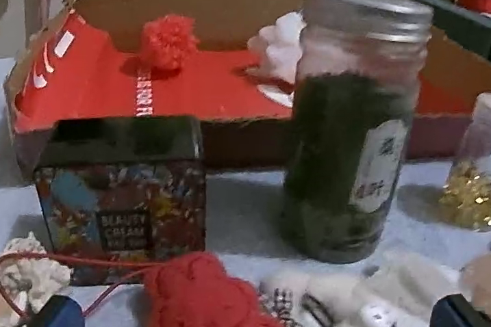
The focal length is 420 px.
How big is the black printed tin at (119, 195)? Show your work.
Actual size: about 6.2 cm
Edges: (117, 117), (122, 260)
Apparent size = sqrt((122 - 117)^2 + (260 - 117)^2) = 143 px
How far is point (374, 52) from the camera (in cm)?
15.2
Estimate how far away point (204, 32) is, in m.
0.462
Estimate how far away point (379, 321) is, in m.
0.153
